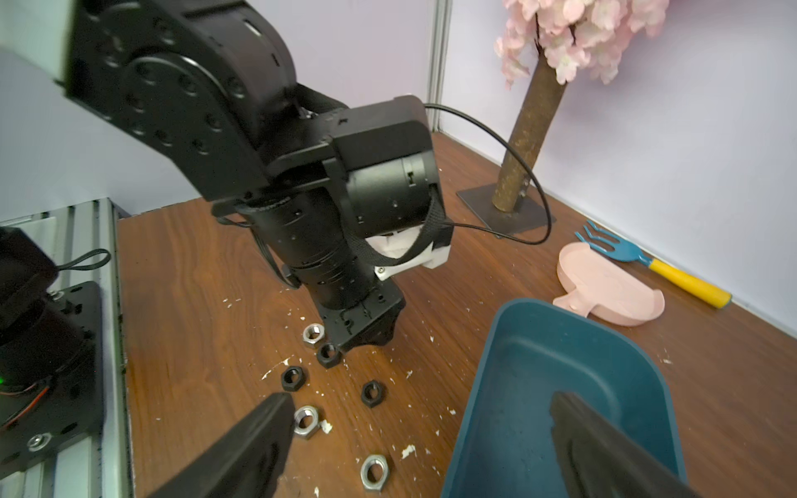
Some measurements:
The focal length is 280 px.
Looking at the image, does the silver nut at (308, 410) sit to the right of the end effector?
No
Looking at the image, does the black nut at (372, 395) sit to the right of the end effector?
No
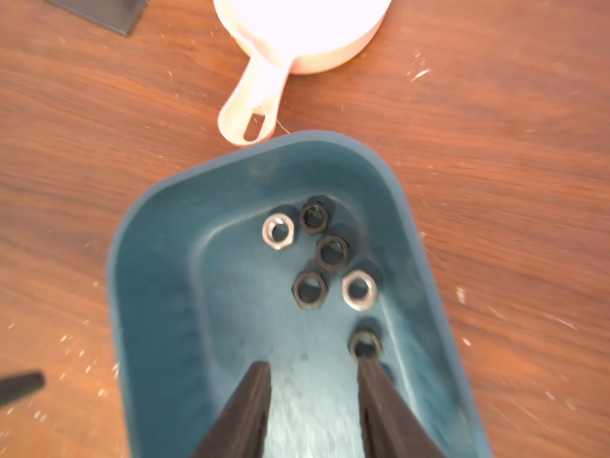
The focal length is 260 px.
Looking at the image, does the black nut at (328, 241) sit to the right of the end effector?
Yes
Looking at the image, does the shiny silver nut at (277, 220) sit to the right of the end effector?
No
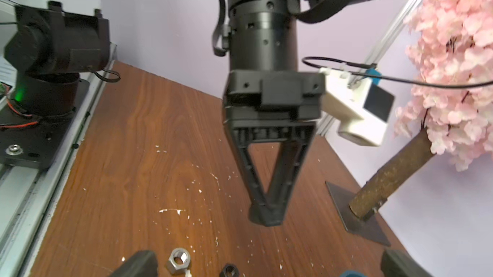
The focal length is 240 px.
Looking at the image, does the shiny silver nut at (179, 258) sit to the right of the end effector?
No
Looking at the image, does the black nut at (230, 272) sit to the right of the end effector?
No
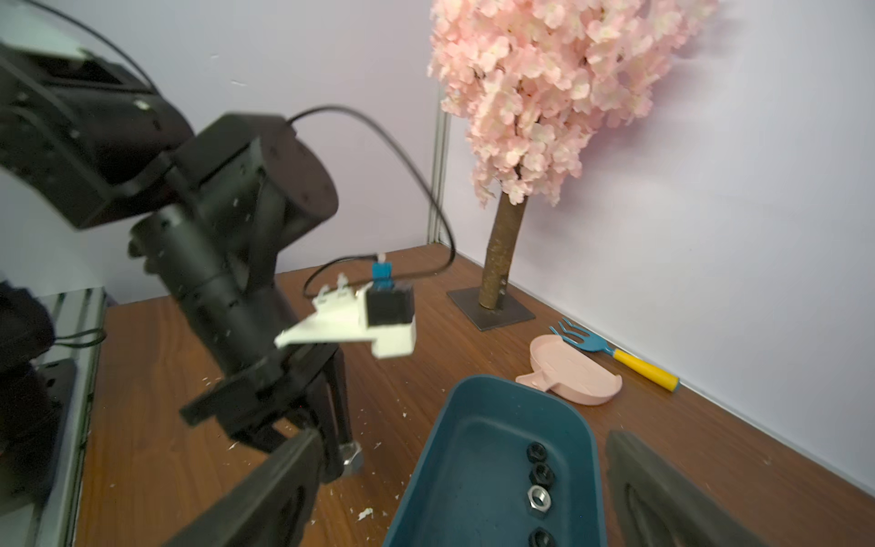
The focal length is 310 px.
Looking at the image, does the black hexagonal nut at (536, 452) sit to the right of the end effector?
Yes
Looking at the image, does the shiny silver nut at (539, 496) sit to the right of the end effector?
Yes
